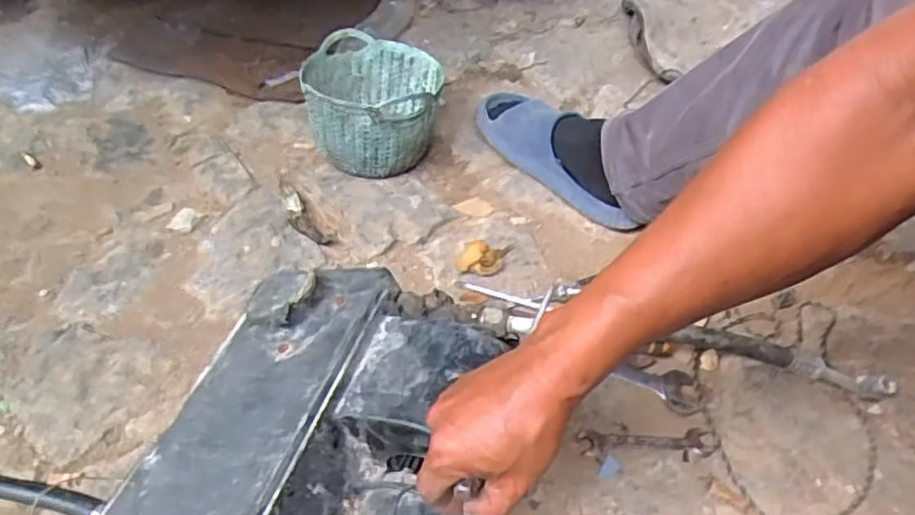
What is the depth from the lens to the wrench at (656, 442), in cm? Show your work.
Edges: (586, 441), (717, 442)
Physical span across the view ≈ 13.8 cm
Span in pixels = sqrt((717 - 586)^2 + (442 - 441)^2) = 131 px
Focal length ≈ 640 px
Depth = focal length * physical span / span in pixels = 640 * 13.8 / 131 = 67.4 cm
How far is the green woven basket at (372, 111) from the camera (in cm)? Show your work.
Edges: (358, 29), (358, 177)
Physical span across the view ≈ 20.7 cm
Span in pixels = 177 - 29 = 148 px
Depth = focal length * physical span / span in pixels = 640 * 20.7 / 148 = 89.5 cm
